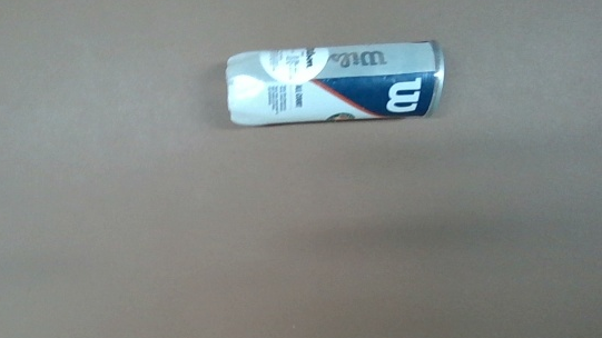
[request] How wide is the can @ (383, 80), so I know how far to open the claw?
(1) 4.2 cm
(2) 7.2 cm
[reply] (2)
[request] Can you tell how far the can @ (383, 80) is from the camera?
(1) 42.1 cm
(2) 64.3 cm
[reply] (1)
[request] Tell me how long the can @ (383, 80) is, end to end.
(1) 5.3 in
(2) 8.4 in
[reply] (2)
